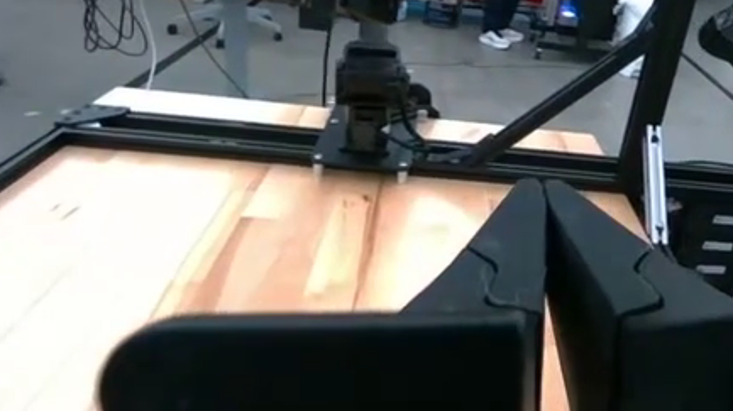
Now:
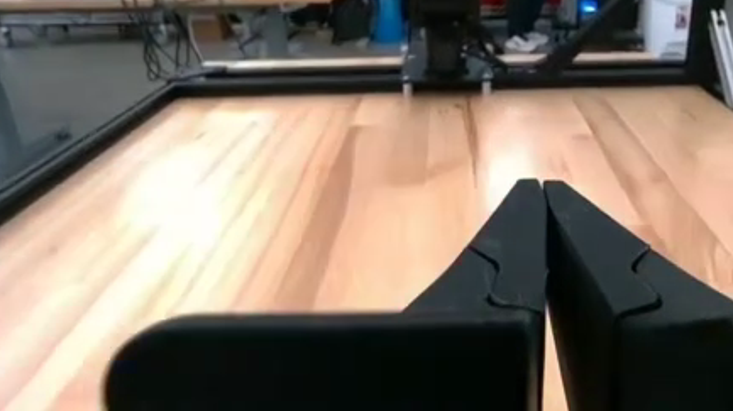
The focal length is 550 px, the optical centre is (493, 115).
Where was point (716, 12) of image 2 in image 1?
[653, 127]
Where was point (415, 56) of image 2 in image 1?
[337, 122]
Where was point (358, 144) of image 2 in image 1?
[239, 250]
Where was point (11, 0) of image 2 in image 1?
out of view
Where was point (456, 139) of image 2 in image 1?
[350, 248]
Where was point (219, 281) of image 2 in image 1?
out of view
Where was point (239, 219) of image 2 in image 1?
[67, 366]
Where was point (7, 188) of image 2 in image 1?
out of view
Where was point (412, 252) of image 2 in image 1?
out of view
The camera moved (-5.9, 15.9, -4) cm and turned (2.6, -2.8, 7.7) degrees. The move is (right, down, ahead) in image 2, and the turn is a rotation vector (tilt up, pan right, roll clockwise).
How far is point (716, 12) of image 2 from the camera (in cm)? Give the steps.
Same point in image 1: (653, 127)
Lens distortion: small
With the camera's turn undone = (653, 127) rotated by (-2.6, 2.8, -7.7) degrees = (685, 129)
Parallax in y = 129 - 12 = 117 px
Pixels from centre = 129 - 115 = 14 px
Depth = (focal length * move down - pixels from centre * move ahead) / parallax = (550 * 15.9 - 14 * (-4)) / 117 = (8745 - (-56)) / 117 = 8801 / 117 = 75.2 cm
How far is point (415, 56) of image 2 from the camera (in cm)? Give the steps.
Same point in image 1: (337, 122)
Lens distortion: small
With the camera's turn undone = (337, 122) rotated by (-2.6, 2.8, -7.7) degrees = (369, 166)
Parallax in y = 166 - 56 = 110 px
Pixels from centre = 166 - 115 = 51 px
Depth = (focal length * move down - pixels from centre * move ahead) / parallax = (550 * 15.9 - 51 * (-4)) / 110 = (8745 - (-204)) / 110 = 8949 / 110 = 81.4 cm
